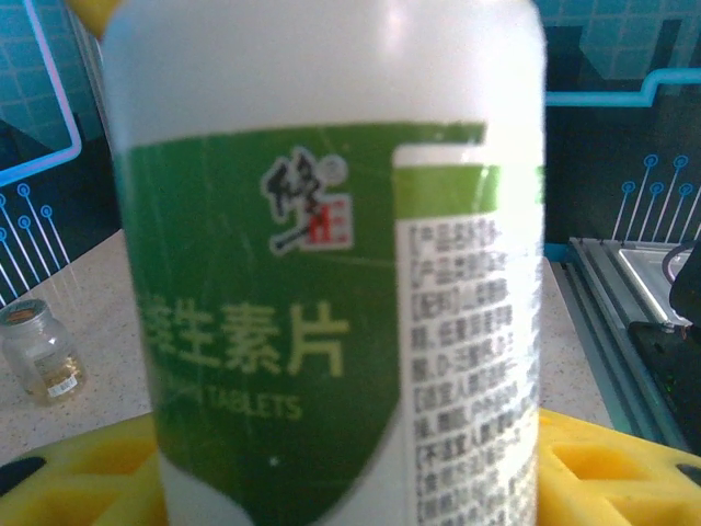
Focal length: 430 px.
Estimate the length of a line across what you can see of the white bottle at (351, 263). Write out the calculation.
Physical size ≈ 5.2 cm
Endpoints: (131, 263), (538, 263)
Size in the image = 538 - 131 = 407 px
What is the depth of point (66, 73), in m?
0.61
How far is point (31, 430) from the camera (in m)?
0.38
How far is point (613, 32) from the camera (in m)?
0.52
